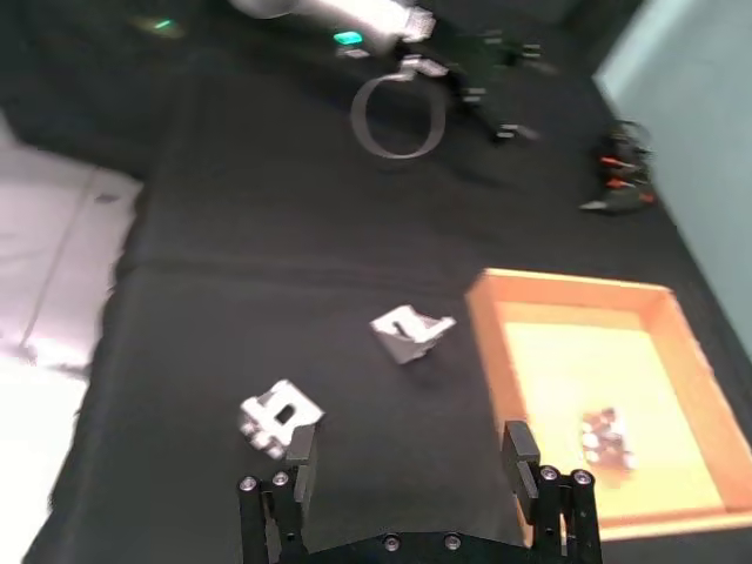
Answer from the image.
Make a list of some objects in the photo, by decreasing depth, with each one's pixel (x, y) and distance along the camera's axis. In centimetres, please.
- orange box: [555, 350]; 40.4 cm
- white metal bracket: [408, 335]; 35.6 cm
- white metal bracket: [269, 421]; 25.9 cm

